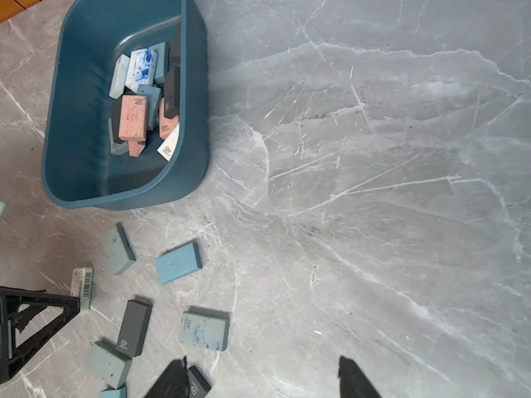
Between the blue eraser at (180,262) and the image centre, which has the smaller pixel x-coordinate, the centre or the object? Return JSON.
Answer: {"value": "the object"}
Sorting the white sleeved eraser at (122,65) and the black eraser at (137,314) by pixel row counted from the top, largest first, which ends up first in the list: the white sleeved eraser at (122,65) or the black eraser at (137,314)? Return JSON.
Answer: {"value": "the black eraser"}
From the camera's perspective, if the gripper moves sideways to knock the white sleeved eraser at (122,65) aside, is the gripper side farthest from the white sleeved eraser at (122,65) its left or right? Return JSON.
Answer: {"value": "right"}
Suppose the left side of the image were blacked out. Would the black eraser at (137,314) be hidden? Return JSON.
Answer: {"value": "yes"}
